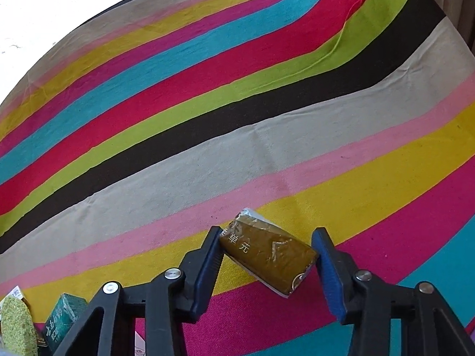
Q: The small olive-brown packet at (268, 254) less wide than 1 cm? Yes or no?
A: No
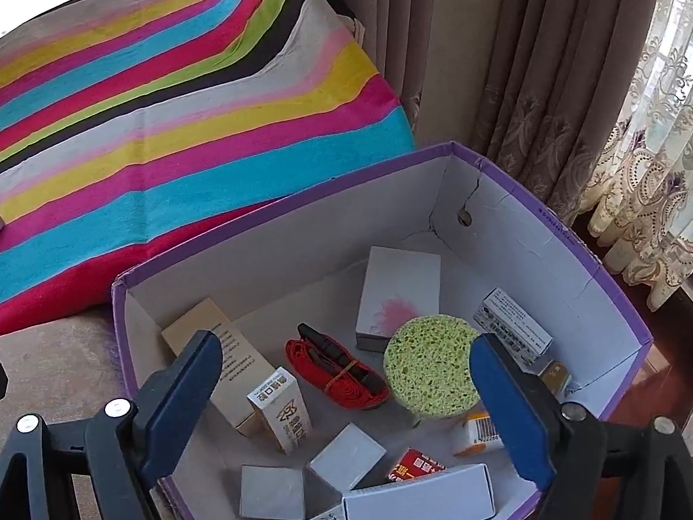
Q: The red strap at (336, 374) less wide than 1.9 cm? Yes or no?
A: No
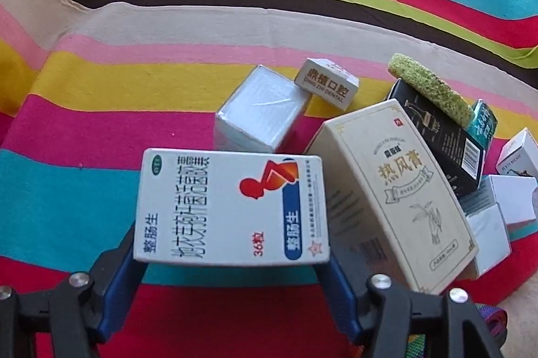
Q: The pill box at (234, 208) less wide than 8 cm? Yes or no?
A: Yes
